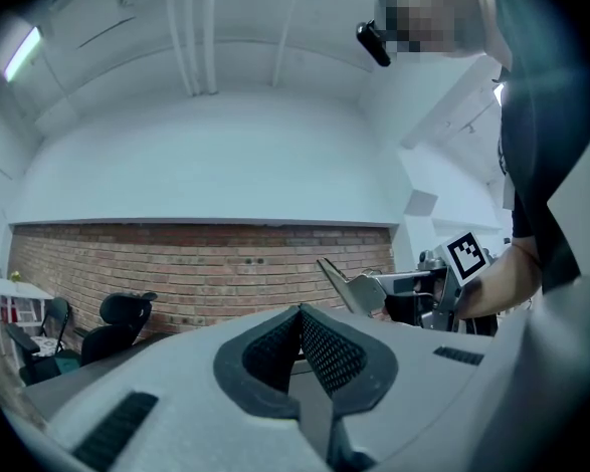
how far away is the surface at (379, 111) from the camera in this shot
[1] 1.20 m
[2] 0.84 m
[1]
Estimate the camera's range to the surface at (173, 303).
[1] 0.34 m
[2] 0.70 m
[2]
please estimate depth for the surface at (209, 120)
[1] 0.91 m
[2] 1.59 m
[1]
Based on this photo, what's the distance between the surface at (273, 184) and the surface at (173, 303)?
[1] 2.05 m
[2] 9.94 m
[3] 4.52 m
[4] 0.93 m
[4]
Tell me if the surface at (307, 301) is beyond 0.6 m from the camera.
[1] Yes
[2] No
[1]
Is the surface at (273, 184) more distant from the camera than 2 m?
[1] No
[2] Yes
[1]
How far away from the viewer does the surface at (308, 258) sit?
[1] 0.96 m
[2] 1.87 m
[1]
distance the surface at (379, 111) and the surface at (262, 182)
[1] 1.01 m
[2] 1.50 m
[2]
